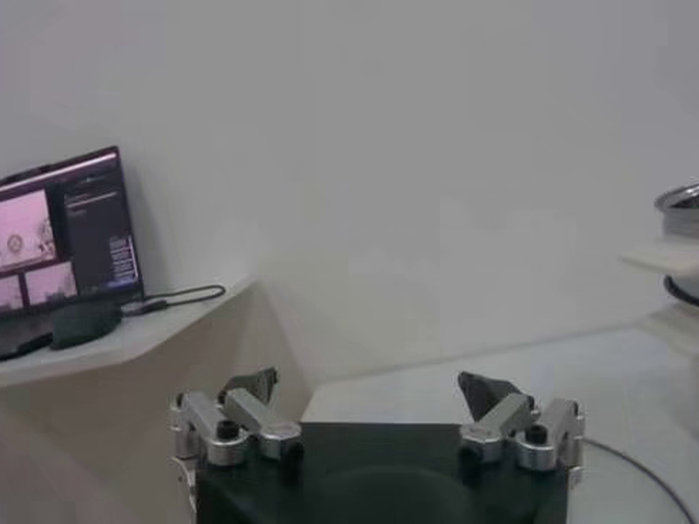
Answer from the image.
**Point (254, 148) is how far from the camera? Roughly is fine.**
About 743 mm.

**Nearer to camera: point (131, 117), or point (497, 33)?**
Point (497, 33).

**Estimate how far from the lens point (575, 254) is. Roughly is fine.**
About 687 mm.

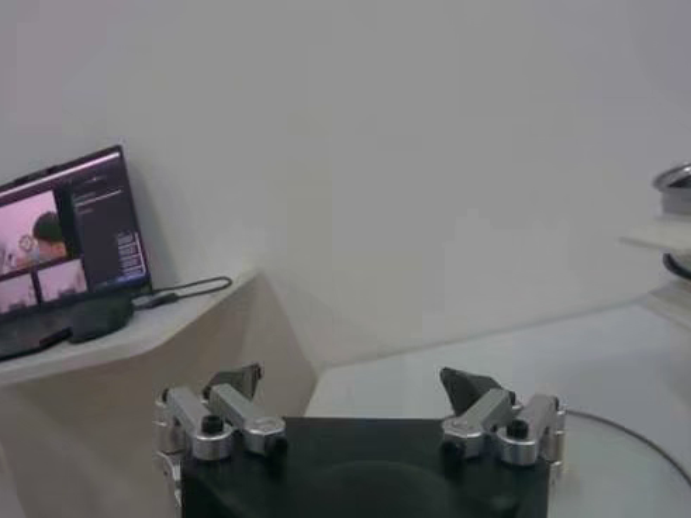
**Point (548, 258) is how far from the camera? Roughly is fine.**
About 710 mm.

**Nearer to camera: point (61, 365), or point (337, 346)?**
Point (61, 365).

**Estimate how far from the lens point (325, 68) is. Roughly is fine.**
About 708 mm.

